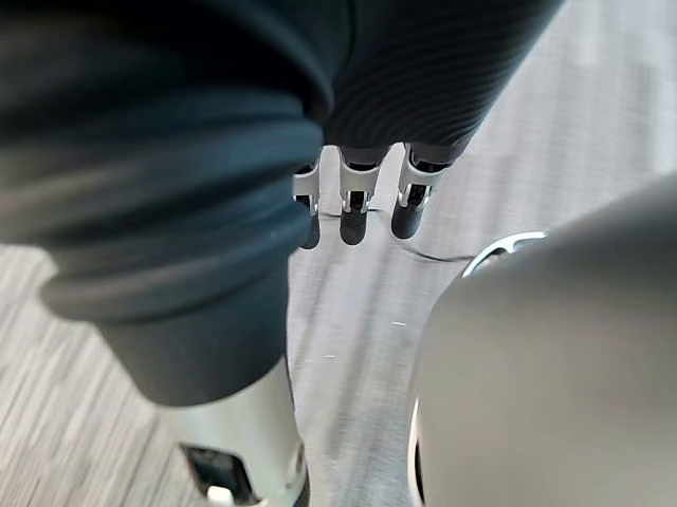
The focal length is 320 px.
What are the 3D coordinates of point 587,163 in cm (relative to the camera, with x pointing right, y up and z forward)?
(43.5, 17.6, 54.5)

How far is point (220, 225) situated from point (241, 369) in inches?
1.20

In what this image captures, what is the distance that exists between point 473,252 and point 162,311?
1.922 feet

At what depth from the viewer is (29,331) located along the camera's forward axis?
954 millimetres

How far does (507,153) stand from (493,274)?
1.981 feet

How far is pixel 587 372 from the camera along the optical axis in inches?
3.65

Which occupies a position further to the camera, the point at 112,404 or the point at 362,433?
the point at 112,404

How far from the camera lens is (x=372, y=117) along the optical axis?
0.245ft

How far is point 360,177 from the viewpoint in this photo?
0.536 ft

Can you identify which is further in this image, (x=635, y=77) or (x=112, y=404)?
(x=112, y=404)

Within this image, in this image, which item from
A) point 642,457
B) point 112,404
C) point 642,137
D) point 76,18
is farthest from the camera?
point 112,404

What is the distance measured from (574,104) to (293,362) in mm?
710

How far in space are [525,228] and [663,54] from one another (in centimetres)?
41.1

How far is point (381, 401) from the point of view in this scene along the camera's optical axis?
1.803 feet

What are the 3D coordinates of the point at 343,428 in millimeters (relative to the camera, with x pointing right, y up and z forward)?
(19, -283, 559)

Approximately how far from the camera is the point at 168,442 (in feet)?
2.244

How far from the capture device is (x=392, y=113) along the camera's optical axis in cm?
7.4

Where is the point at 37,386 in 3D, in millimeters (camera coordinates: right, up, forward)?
(-819, -333, 878)

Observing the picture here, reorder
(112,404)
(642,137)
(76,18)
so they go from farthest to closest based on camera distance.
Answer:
(112,404) → (642,137) → (76,18)

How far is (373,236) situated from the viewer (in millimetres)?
641

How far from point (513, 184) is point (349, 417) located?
19.98 inches

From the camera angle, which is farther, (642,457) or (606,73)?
(606,73)

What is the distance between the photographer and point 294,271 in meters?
0.682
